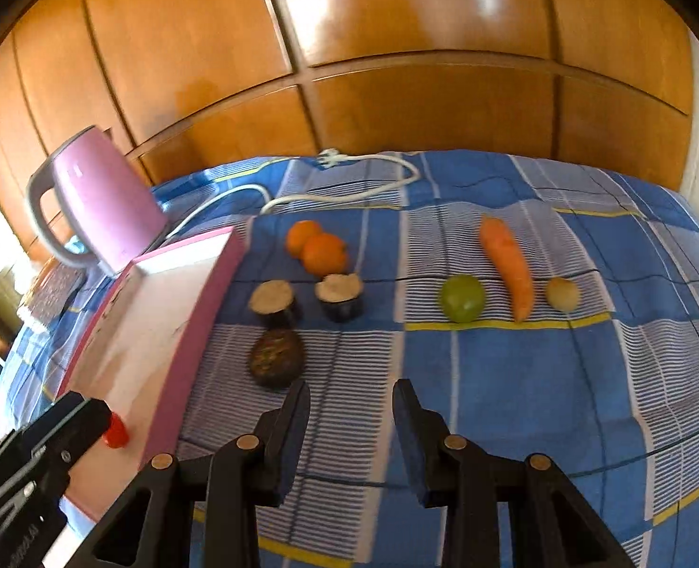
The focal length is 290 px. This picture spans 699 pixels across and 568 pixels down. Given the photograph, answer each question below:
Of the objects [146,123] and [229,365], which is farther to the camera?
[146,123]

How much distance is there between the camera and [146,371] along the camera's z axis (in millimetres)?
206

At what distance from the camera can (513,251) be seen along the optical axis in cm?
20.1

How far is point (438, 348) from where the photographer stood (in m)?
0.180

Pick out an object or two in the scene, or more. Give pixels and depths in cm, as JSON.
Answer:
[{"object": "blue checked cloth", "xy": [522, 405], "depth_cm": 13.7}]

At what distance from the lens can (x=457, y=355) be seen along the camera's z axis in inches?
6.80

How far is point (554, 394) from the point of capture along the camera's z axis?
0.134m

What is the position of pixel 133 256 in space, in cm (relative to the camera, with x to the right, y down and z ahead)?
(-32.5, -4.9, 35.1)

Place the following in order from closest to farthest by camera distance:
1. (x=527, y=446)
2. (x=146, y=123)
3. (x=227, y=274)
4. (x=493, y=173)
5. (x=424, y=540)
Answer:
(x=424, y=540) < (x=527, y=446) < (x=227, y=274) < (x=493, y=173) < (x=146, y=123)

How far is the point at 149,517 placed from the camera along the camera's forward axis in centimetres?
3.8

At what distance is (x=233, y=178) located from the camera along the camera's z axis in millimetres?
461

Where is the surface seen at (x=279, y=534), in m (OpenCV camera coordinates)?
(-0.038, 0.131, 0.108)

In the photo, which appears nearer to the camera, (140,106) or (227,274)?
(227,274)

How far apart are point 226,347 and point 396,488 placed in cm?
16.4

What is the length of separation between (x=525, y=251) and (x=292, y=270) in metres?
0.213

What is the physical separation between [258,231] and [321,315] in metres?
0.146

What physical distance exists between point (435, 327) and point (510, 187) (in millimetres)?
215

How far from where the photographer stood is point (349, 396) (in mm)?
167
